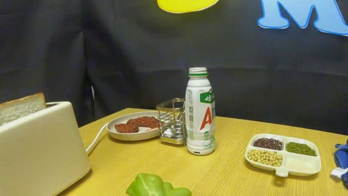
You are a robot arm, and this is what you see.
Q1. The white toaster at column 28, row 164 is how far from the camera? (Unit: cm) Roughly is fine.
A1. 24 cm.

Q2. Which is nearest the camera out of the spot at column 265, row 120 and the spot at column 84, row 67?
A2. The spot at column 265, row 120.

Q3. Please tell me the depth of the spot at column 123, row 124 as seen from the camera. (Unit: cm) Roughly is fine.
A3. 62 cm.

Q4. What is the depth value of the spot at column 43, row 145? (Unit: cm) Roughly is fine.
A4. 27 cm.

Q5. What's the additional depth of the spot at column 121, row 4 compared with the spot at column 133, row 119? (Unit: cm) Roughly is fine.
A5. 19 cm.

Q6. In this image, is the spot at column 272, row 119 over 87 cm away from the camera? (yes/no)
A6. No.

